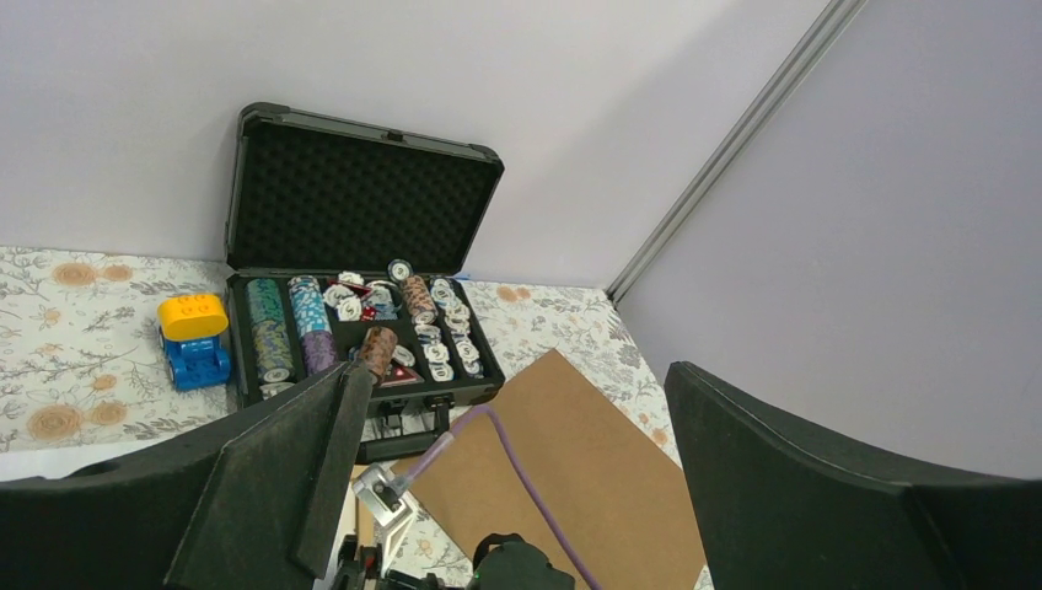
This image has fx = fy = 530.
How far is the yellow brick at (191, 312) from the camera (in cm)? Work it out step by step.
Physical span ≈ 4.7 cm
Edges: (189, 296), (196, 338)
Apparent span = √((196 - 189)² + (338 - 296)²) = 43 px
Distance = focal length × physical span / apparent span = 530 × 4.7 / 43 = 57.9 cm
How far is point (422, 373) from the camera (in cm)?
69.1
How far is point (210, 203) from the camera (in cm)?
65.8
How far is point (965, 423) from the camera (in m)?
0.669
